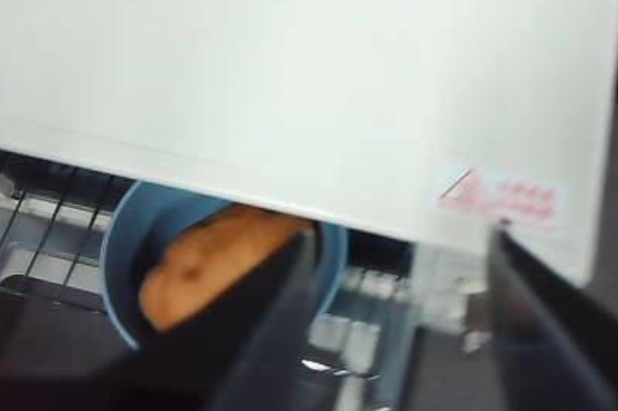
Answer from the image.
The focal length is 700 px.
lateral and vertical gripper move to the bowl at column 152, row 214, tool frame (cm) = left 14.4; down 12.5
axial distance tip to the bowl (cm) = 23.4
